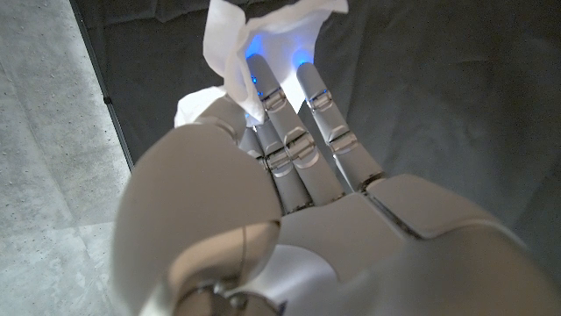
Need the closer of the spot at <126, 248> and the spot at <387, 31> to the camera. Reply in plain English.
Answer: Looks like the spot at <126, 248>.
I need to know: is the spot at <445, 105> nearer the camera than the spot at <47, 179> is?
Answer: yes
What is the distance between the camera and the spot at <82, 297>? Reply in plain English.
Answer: Roughly 33.0 in from the viewpoint.
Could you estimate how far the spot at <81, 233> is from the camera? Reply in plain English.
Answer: Depth: 31.1 in.
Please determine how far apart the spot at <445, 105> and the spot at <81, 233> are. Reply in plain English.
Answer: Roughly 47.8 in.
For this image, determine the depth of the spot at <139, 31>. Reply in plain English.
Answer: Roughly 22.0 in.
